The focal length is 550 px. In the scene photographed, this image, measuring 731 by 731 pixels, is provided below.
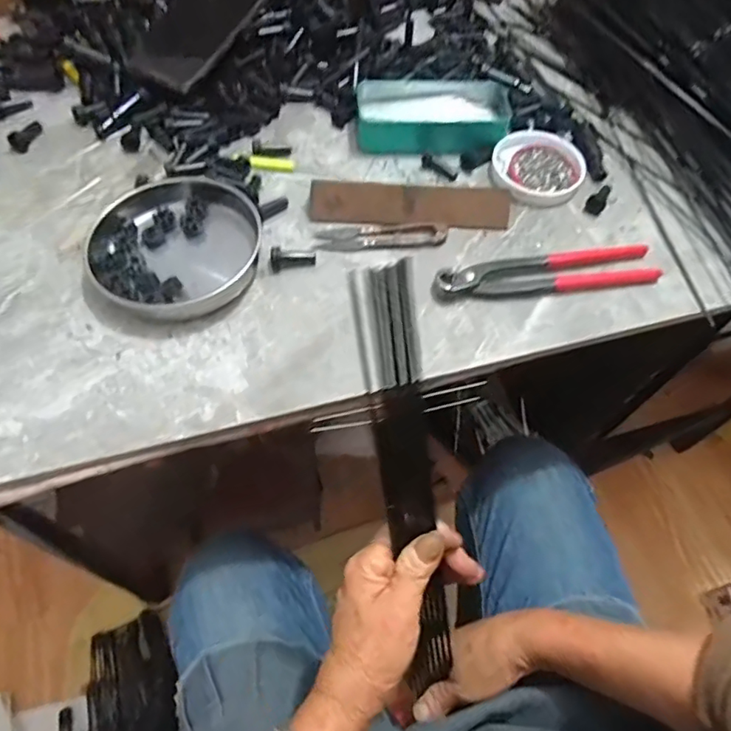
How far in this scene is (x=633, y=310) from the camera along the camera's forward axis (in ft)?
1.533

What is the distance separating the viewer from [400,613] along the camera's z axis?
1.124ft

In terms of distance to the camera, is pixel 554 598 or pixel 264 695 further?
pixel 554 598

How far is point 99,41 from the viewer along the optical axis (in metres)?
0.605

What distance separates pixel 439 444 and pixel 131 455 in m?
0.882

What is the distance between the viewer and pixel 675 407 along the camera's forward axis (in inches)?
51.42

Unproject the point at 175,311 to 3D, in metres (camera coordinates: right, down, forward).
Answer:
(-0.150, -0.042, 0.430)

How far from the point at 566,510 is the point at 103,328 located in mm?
466

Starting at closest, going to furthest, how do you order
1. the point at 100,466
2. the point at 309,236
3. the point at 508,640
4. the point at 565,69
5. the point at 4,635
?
the point at 100,466
the point at 508,640
the point at 309,236
the point at 565,69
the point at 4,635

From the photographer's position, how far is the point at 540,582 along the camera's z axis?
0.517 m

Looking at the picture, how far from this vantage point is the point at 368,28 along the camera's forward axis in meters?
0.685

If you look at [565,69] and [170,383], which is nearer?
[170,383]

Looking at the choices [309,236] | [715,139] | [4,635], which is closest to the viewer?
[309,236]

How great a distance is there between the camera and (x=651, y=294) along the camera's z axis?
0.480 m

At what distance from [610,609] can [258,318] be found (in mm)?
405

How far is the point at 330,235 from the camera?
0.492 m

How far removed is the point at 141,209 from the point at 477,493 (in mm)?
453

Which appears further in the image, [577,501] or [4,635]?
[4,635]

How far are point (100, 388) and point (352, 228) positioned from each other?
25.1cm

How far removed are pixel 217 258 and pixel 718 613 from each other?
114.5cm

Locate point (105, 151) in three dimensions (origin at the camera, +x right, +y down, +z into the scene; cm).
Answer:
(-25.8, -21.2, 54.2)

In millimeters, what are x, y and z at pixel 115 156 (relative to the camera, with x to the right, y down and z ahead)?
(-247, -207, 539)

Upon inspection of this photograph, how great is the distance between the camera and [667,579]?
1.141m
